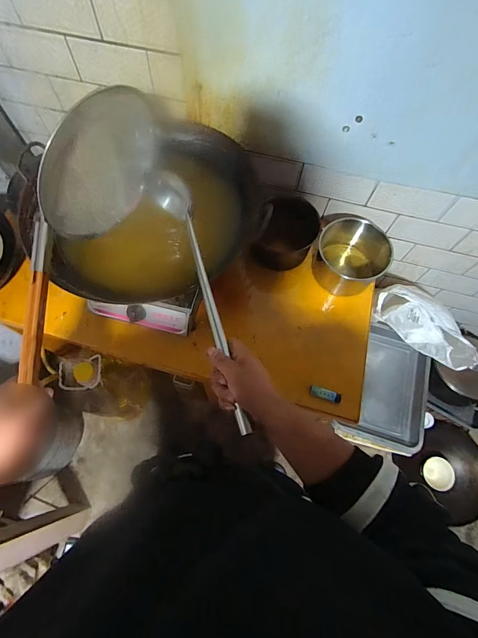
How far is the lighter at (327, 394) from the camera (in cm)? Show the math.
Endpoints: (309, 390), (341, 400)
True size ≈ 8.4 cm
Size in the image = sqrt((341 - 309)^2 + (400 - 390)^2) = 34 px
Focal length ≈ 320 px
Depth = focal length * true size / size in the image = 320 * 8.4 / 34 = 79.1 cm
